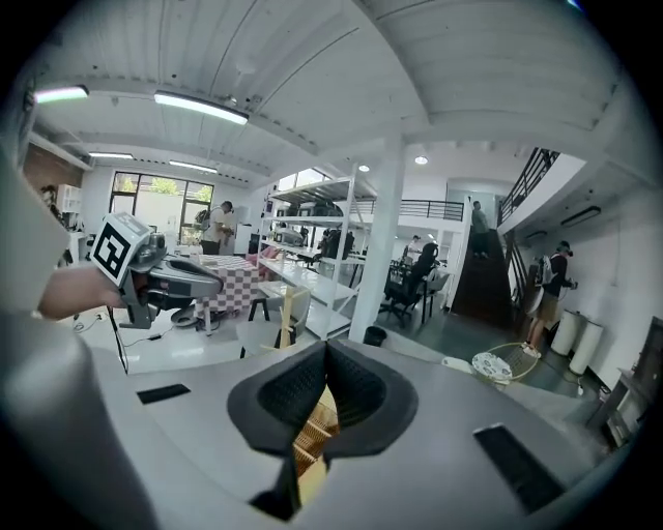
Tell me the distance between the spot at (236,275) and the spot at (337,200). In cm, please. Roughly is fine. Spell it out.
one hundred seventy-five centimetres
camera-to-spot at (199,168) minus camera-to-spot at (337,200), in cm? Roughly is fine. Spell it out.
forty-four centimetres
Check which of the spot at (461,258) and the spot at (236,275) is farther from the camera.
the spot at (461,258)
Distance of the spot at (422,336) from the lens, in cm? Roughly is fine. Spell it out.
one hundred sixty-three centimetres
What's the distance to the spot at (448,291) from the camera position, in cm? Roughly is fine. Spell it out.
two hundred sixty-nine centimetres
